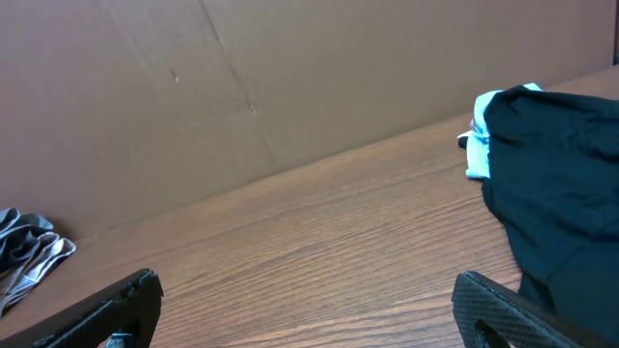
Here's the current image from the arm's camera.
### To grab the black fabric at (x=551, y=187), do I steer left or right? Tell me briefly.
Right, that's it.

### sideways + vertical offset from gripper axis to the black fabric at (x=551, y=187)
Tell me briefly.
Go 24.4 centimetres to the right and 7.1 centimetres down.

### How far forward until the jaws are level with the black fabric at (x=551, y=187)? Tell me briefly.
About 20.7 centimetres.

